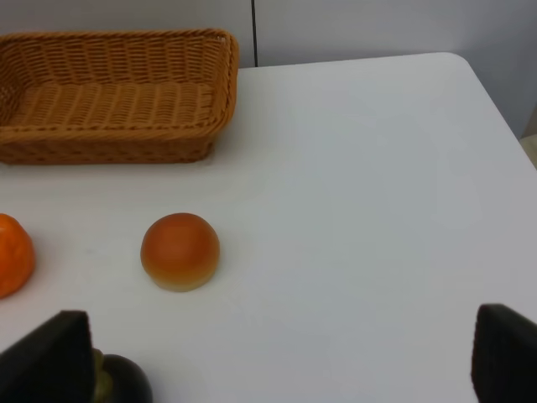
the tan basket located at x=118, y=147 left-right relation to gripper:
Left.
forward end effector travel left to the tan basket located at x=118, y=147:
40.5 centimetres.
